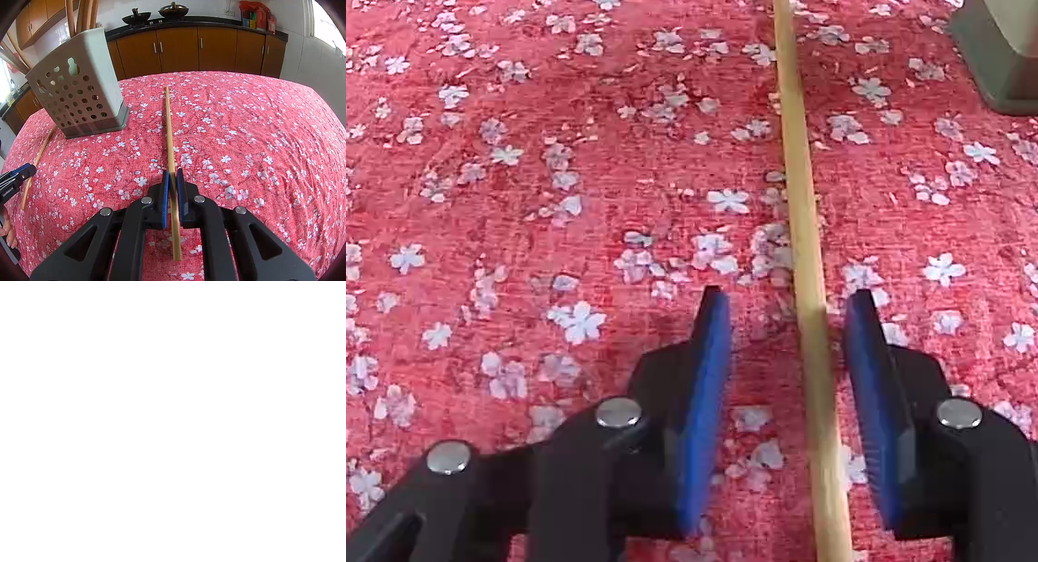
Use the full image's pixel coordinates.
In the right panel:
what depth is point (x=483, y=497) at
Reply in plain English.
In this image, the depth of point (x=483, y=497) is roughly 7.5 cm.
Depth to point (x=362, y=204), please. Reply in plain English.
From the look of it, point (x=362, y=204) is 16.4 cm from the camera.
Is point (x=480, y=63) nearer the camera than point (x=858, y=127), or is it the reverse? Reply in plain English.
Comparing how far point (x=480, y=63) and point (x=858, y=127) are from the camera, the nearer is point (x=858, y=127).
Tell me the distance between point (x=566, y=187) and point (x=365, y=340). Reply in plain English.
Measured point to point, point (x=566, y=187) and point (x=365, y=340) are 7.5 cm apart.
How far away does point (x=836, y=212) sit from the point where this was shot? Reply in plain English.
In this image, the depth of point (x=836, y=212) is roughly 15.1 cm.
